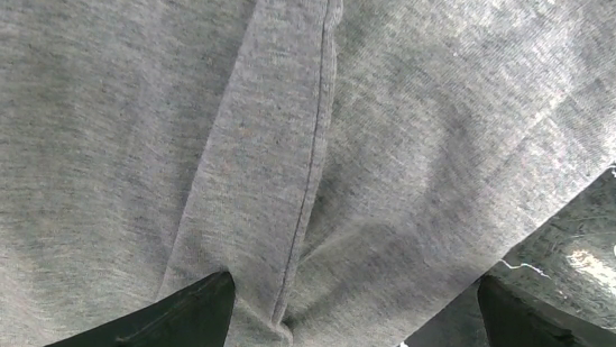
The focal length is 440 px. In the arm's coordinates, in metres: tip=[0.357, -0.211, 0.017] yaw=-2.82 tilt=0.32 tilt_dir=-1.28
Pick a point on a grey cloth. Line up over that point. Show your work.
Grey cloth: pixel (200, 122)
Where the gripper would land: (354, 287)
Offset right in the image: about -0.043 m
Offset up in the image: about 0.057 m
Image right, in the arm's axes = (cos(yaw), sin(yaw)) = (cos(-2.82), sin(-2.82)) = (-0.949, -0.316)
Image up, in the arm's axes = (-sin(yaw), cos(yaw)) = (0.316, -0.949)
Move = offset right * image right + offset up * image up = -0.043 * (-0.949, -0.316) + 0.057 * (0.316, -0.949) = (0.059, -0.041) m
Goal = tip + move = (0.357, -0.211) + (0.059, -0.041) = (0.416, -0.252) m
Length of the move = sqrt(0.059^2 + (-0.041)^2) = 0.072 m
Lined up before moving (within 0.02 m)? 0.072 >= 0.02, so no
